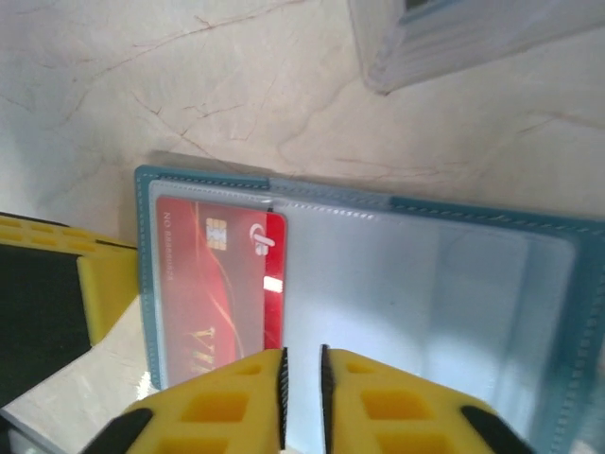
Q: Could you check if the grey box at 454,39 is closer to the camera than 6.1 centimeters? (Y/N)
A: N
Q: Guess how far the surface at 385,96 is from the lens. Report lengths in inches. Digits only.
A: 4.2
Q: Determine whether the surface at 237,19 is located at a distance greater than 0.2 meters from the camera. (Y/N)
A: N
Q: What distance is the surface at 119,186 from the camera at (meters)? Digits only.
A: 0.165
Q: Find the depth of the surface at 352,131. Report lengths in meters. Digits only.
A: 0.114
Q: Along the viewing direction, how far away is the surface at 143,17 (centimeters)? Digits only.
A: 13.9
